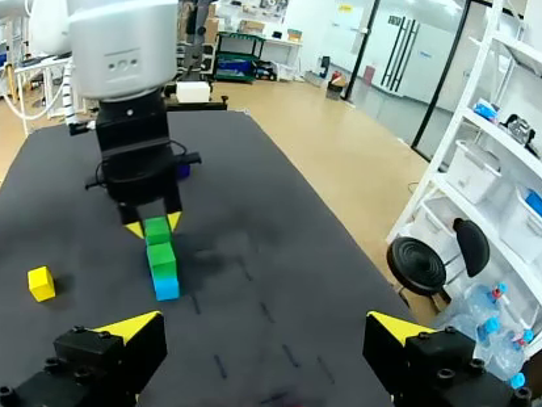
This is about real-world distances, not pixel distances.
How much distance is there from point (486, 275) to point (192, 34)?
2838 mm

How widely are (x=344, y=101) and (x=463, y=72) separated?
1898 millimetres

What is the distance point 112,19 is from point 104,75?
4.7cm

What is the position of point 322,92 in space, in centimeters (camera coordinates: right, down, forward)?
(77.1, -170.1, 395.4)

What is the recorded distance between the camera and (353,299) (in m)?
0.381

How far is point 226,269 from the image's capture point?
0.381m

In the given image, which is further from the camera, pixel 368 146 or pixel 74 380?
pixel 368 146

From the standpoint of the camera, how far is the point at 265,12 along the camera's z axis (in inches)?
127.14

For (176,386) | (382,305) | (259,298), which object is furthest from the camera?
(382,305)

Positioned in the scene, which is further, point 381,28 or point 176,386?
point 381,28

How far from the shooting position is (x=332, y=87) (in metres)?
3.766

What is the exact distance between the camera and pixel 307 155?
7.484 ft

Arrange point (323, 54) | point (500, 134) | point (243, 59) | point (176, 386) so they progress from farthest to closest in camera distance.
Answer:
1. point (323, 54)
2. point (243, 59)
3. point (500, 134)
4. point (176, 386)

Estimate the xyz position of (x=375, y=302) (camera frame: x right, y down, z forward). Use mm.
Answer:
(161, 150, 383)

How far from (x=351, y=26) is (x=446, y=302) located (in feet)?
12.656

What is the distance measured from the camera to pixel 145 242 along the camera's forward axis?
1.259 feet

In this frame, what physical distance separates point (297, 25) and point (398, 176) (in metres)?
2.767

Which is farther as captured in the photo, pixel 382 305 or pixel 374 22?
pixel 374 22

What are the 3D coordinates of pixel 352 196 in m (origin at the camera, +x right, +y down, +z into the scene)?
(0.589, -0.056, 1.957)

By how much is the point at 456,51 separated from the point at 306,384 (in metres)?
3.377

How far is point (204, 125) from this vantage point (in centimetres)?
72.5

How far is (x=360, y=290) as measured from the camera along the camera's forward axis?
39.6cm

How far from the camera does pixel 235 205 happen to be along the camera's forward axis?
1.615ft
